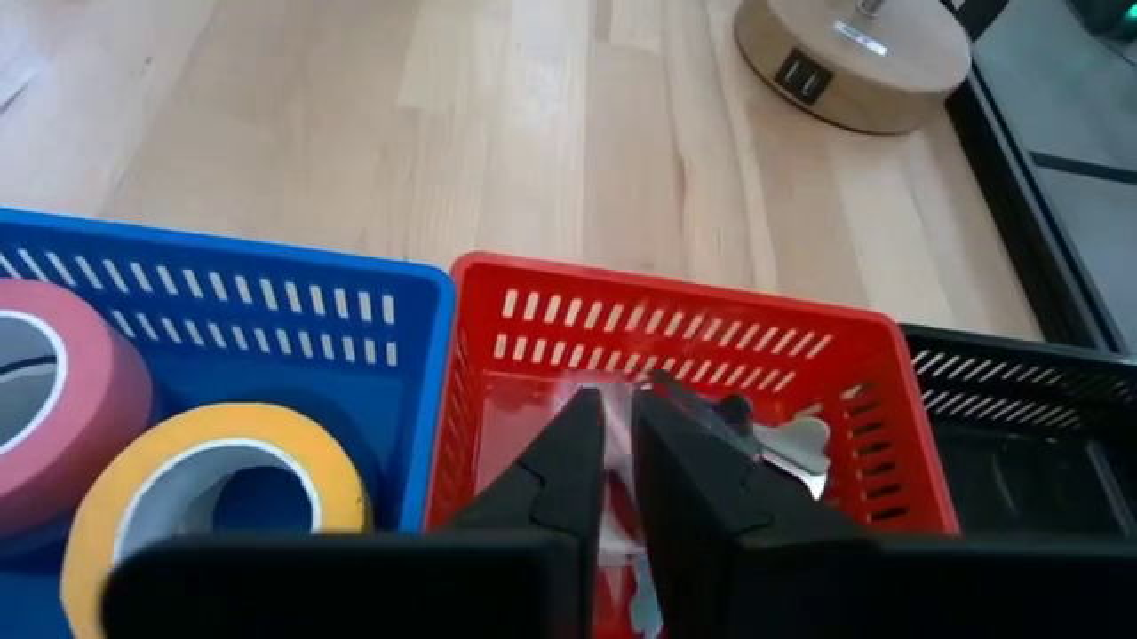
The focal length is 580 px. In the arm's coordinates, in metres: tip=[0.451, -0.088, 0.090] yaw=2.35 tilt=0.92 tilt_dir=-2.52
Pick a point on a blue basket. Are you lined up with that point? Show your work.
Blue basket: pixel (267, 322)
Where the gripper would land if lowered vertically: (537, 525)
Offset right in the image ≈ -0.092 m
Offset up in the image ≈ 0.051 m
Image right, in the arm's axes = (cos(yaw), sin(yaw)) = (cos(2.35), sin(2.35)) = (-0.703, 0.711)
Image up, in the arm's axes = (-sin(yaw), cos(yaw)) = (-0.711, -0.703)
Move = offset right × image right + offset up × image up = -0.092 × (-0.703, 0.711) + 0.051 × (-0.711, -0.703) = (0.028, -0.101) m
Target = tip + move = (0.451, -0.088) + (0.028, -0.101) = (0.479, -0.189) m
Length of the move = √(0.028² + (-0.101)²) = 0.105 m
Lined up (within 0.02 m)? 0.105 ≥ 0.02, so no
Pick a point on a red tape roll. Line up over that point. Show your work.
Red tape roll: pixel (77, 389)
Where the gripper would land if lowered vertically: (537, 525)
Offset right in the image ≈ -0.121 m
Offset up in the image ≈ 0.016 m
Image right, in the arm's axes = (cos(yaw), sin(yaw)) = (cos(2.35), sin(2.35)) = (-0.703, 0.711)
Image up, in the arm's axes = (-sin(yaw), cos(yaw)) = (-0.711, -0.703)
Move = offset right × image right + offset up × image up = -0.121 × (-0.703, 0.711) + 0.016 × (-0.711, -0.703) = (0.074, -0.097) m
Target = tip + move = (0.451, -0.088) + (0.074, -0.097) = (0.525, -0.185) m
Length of the move = √(0.074² + (-0.097)²) = 0.122 m
Lined up already (within 0.02 m)? 0.122 ≥ 0.02, so no
